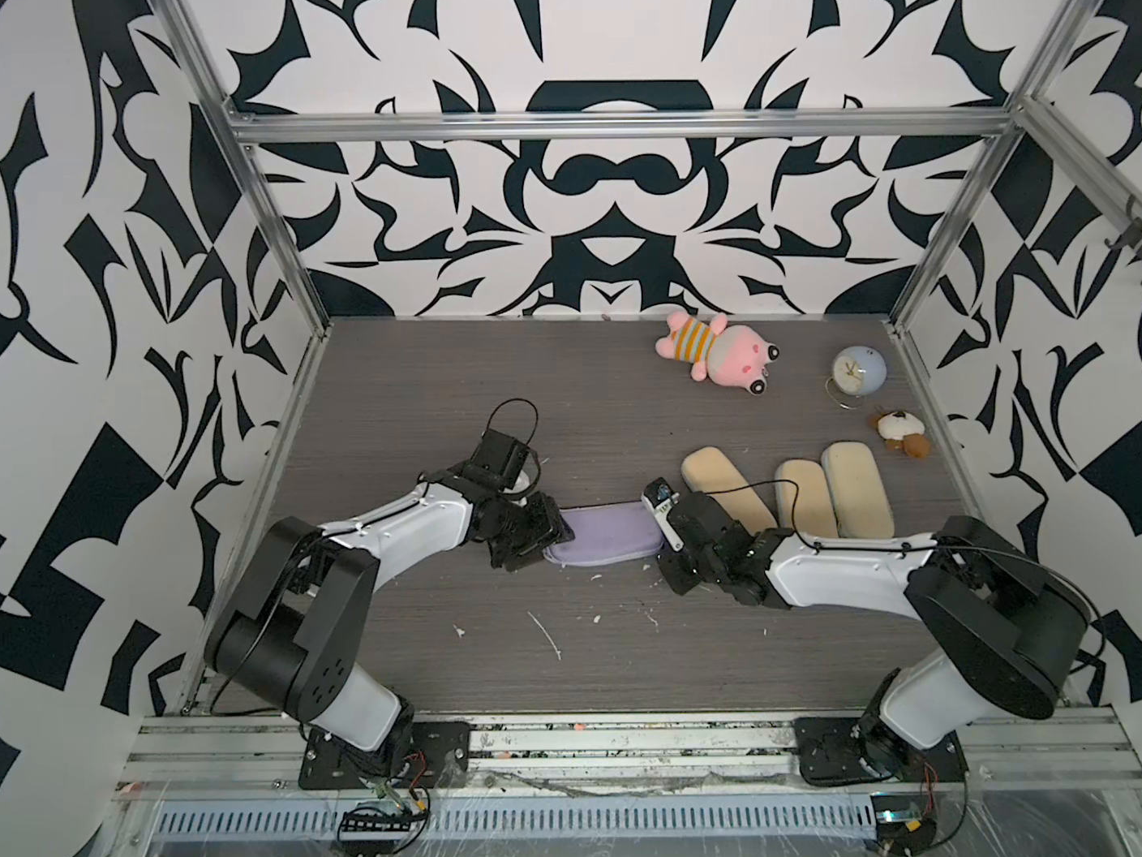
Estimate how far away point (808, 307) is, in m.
1.258
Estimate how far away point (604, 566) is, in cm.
87.4
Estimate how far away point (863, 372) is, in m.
1.045
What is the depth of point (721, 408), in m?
1.104
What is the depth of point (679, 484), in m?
0.995
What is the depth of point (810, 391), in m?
1.114
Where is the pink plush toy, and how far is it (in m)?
(736, 355), 1.091 m
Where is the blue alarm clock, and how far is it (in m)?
(860, 370), 1.045 m
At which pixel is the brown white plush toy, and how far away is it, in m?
(900, 431), 1.035 m
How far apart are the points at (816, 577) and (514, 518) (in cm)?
36.6
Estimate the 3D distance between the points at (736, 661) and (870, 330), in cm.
73.1
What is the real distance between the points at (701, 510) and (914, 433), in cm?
52.0
